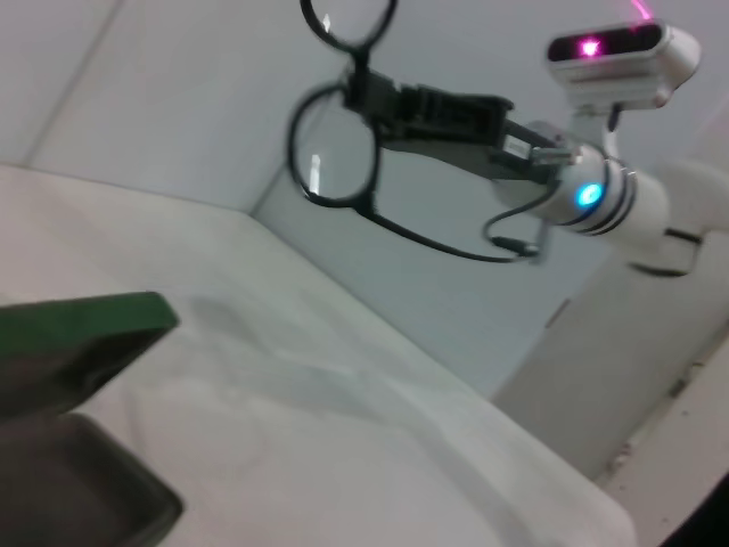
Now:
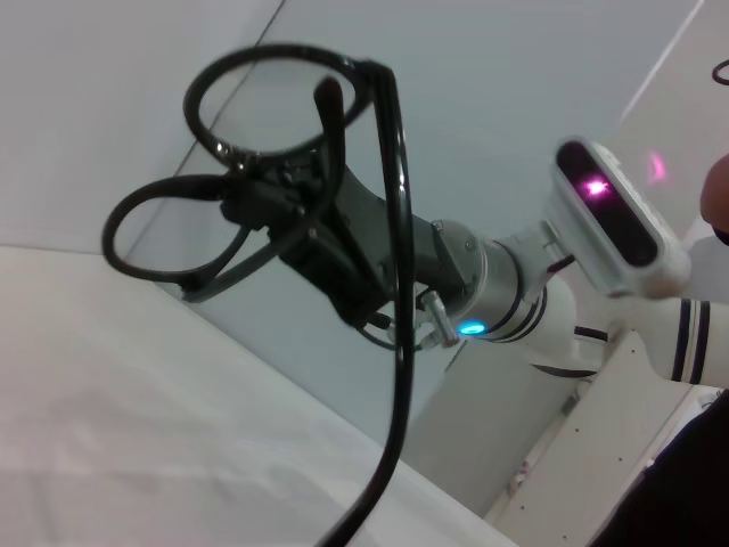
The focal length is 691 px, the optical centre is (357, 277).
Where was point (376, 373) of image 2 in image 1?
[477, 326]
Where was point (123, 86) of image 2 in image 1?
[259, 53]
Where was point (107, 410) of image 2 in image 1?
[243, 327]
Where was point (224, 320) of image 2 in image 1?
[338, 272]
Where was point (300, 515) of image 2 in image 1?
[403, 432]
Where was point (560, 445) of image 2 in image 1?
[667, 427]
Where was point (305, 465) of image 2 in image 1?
[408, 396]
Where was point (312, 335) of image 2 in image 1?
[418, 288]
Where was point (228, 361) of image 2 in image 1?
[341, 306]
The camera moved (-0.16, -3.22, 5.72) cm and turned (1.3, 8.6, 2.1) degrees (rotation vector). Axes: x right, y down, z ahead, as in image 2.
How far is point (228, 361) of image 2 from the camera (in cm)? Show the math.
Same point in image 1: (341, 306)
Lens distortion: small
With the camera's turn undone = (341, 306) rotated by (-1.3, -8.6, -2.1) degrees = (237, 325)
Disparity in y = 325 − 361 = -36 px
Pixels from centre = 325 − 277 = 48 px
Depth = (focal length × move down − pixels from centre × move ahead) / disparity = (691 × (-3.22) − 48 × 5.72) / (-36) = (-2225.02 − 274.56) / (-36) = -2499.58 / (-36) = 69.4 cm
